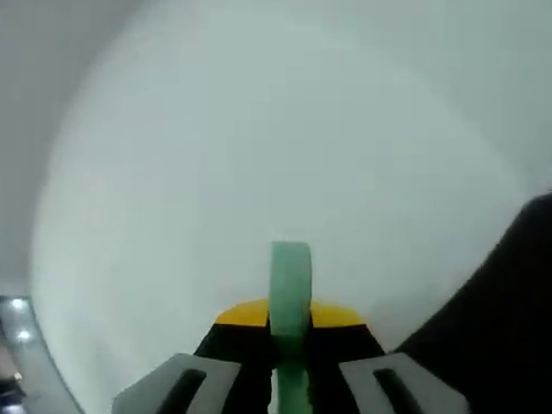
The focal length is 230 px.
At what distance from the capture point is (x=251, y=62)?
0.43 metres

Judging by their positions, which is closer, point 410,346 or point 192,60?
point 410,346

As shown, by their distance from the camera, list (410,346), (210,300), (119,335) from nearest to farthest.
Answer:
1. (410,346)
2. (210,300)
3. (119,335)

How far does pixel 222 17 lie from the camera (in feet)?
1.55

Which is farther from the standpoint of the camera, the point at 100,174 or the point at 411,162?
the point at 100,174

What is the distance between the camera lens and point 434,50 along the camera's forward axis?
234 millimetres

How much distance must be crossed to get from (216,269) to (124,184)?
360 mm

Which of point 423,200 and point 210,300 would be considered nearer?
point 423,200

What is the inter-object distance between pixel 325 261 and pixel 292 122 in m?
0.24

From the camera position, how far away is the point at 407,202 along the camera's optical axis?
327 millimetres

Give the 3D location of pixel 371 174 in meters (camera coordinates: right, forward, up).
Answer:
(0.151, 0.348, 0.050)

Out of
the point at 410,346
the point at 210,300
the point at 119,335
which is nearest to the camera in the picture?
the point at 410,346

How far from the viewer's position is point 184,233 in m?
0.46

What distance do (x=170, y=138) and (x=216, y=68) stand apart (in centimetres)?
19.4

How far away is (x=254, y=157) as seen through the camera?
415 mm

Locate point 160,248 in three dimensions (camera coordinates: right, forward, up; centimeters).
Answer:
(-26.1, 48.1, -9.5)

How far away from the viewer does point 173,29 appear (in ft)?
1.77

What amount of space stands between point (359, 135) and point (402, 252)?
202 millimetres

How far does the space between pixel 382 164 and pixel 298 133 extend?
0.15m

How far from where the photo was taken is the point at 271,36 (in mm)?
419

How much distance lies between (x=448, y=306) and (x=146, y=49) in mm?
1055

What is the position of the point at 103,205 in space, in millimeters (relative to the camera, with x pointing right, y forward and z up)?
(-526, 576, -5)

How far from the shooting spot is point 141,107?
1.780ft
